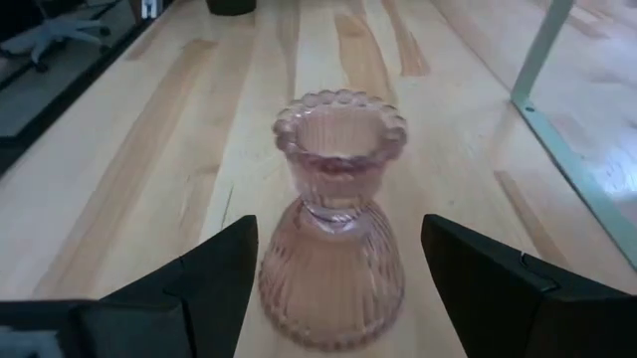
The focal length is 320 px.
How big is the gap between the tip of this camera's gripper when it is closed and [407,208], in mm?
89

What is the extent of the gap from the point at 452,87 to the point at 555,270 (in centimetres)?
25.1

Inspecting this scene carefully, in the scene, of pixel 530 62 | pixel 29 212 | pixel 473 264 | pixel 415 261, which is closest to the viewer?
pixel 473 264

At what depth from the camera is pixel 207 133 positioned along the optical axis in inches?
9.50

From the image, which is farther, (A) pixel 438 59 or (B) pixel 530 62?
(A) pixel 438 59

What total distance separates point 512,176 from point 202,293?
20.5 cm

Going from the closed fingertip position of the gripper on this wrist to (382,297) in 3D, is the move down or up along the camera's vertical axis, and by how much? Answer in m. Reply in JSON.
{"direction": "down", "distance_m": 0.033}

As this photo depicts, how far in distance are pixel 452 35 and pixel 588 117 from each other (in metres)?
0.177

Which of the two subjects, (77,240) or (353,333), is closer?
(353,333)

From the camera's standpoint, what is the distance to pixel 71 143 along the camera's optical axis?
23.4 centimetres

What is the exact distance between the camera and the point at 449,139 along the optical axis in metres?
0.233

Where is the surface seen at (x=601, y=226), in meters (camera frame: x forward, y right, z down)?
(0.177, 0.156, 0.026)

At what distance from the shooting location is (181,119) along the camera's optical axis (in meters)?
0.254

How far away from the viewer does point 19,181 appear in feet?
0.677

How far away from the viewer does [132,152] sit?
0.743 ft

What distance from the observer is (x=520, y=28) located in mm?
387

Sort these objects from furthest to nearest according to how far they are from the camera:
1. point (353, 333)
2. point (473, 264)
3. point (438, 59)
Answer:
point (438, 59)
point (353, 333)
point (473, 264)

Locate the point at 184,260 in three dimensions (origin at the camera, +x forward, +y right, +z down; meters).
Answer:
(0.074, -0.030, 0.019)

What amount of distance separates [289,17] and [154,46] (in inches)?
6.60

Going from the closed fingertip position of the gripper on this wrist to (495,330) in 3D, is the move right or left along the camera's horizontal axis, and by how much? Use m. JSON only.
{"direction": "right", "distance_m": 0.029}

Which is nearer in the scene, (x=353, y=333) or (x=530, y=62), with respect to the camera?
(x=353, y=333)

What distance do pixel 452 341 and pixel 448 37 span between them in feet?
1.111

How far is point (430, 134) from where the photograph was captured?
0.778ft

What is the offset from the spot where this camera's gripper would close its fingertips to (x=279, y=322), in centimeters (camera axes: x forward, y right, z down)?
(3.2, -2.7, 4.4)

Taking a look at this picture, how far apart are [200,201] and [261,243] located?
5.0 cm

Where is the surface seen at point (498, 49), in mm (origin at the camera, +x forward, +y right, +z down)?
(343, 192, -138)

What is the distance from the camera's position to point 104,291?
15.2cm
